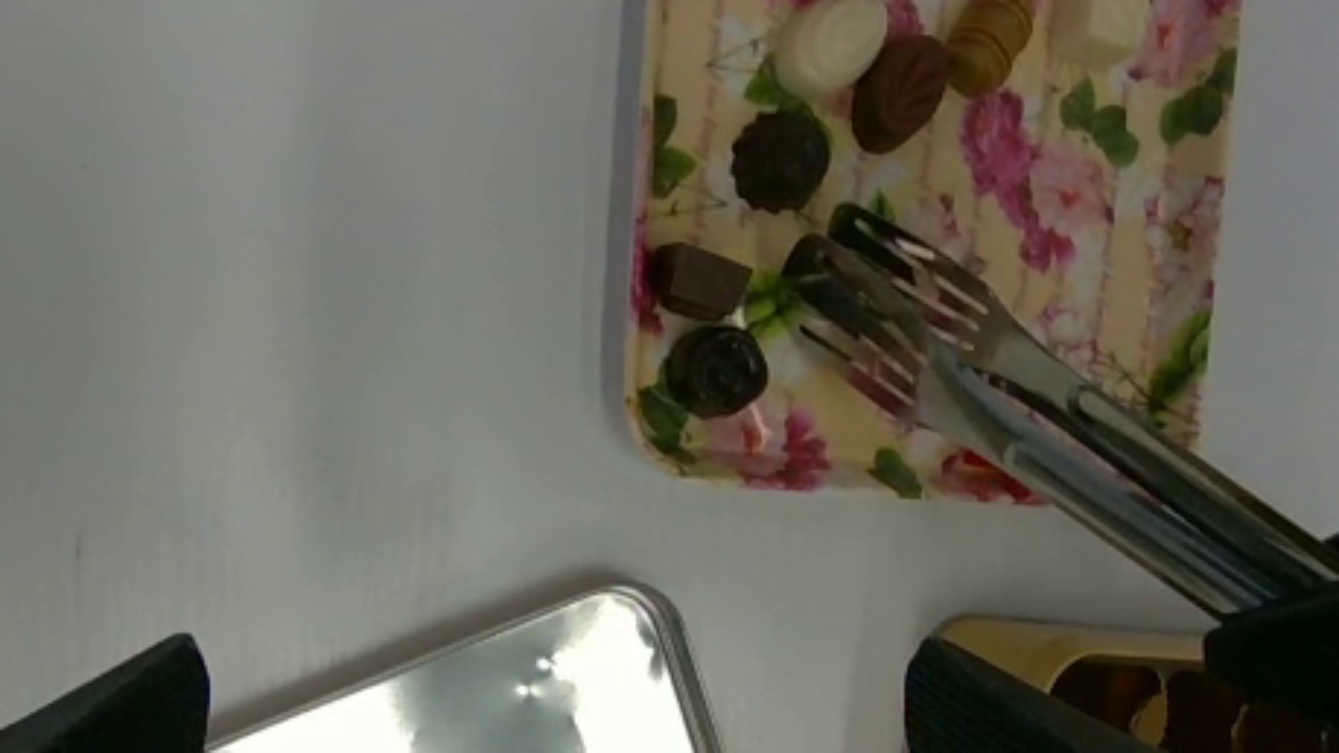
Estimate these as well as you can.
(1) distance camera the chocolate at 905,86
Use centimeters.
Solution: 34.4 cm from the camera.
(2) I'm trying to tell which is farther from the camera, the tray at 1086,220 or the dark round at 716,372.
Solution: The tray is further away.
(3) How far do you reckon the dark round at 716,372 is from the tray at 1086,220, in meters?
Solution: Roughly 0.154 m.
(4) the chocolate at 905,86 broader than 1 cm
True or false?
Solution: true
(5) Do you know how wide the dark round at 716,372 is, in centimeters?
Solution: Best guess: 2.8 cm.
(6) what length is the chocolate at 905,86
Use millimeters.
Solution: Looks like 39 mm.
